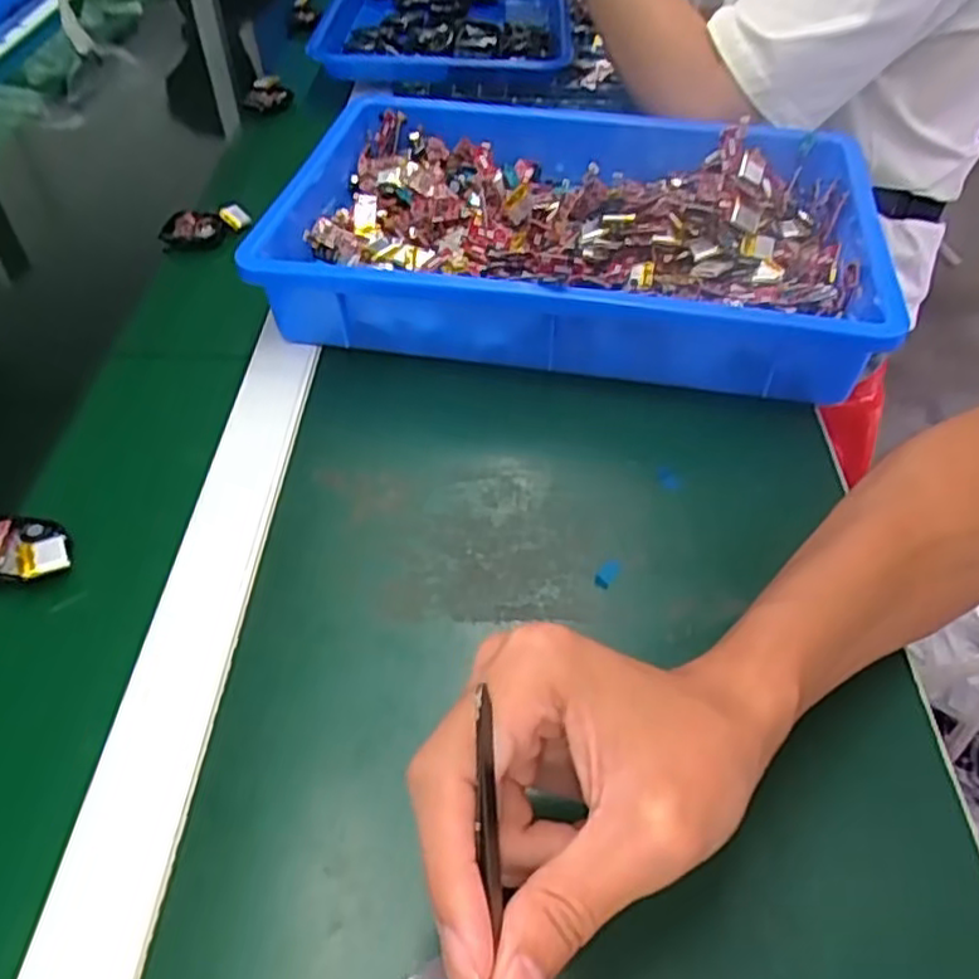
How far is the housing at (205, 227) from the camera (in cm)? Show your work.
Edge pixels: (158, 235), (253, 222)
Actual span ~ 7.2 cm
Apparent span = sqrt((253 - 158)**2 + (235 - 222)**2) = 96 px
Focal length ~ 800 px
Depth = focal length * actual span / apparent span = 800 * 7.2 / 96 = 60.0 cm
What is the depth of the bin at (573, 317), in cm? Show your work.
Edge pixels: (239, 243), (907, 322)
Actual span ~ 45.7 cm
Apparent span = sqrt((907 - 239)**2 + (322 - 243)**2) = 673 px
Depth = focal length * actual span / apparent span = 800 * 45.7 / 673 = 54.3 cm
